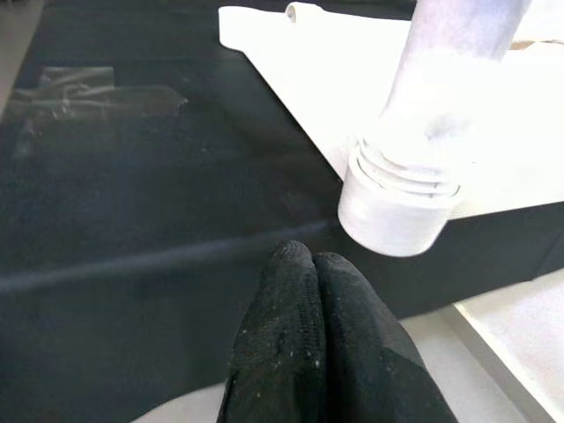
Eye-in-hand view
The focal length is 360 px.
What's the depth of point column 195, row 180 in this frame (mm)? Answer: Its depth is about 241 millimetres.
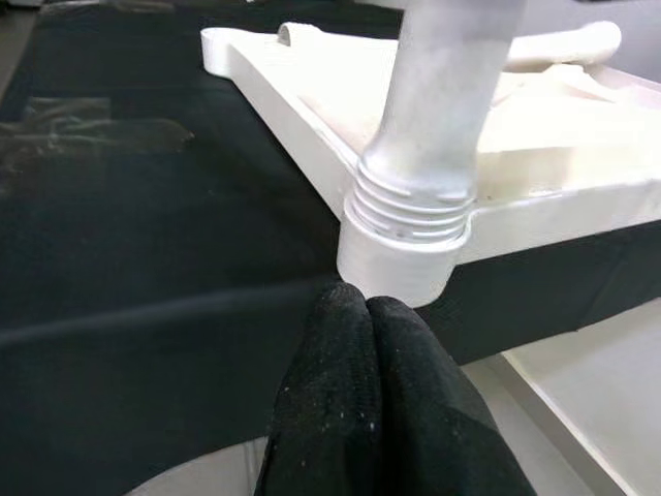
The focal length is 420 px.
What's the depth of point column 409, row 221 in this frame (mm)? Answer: Its depth is about 168 millimetres.
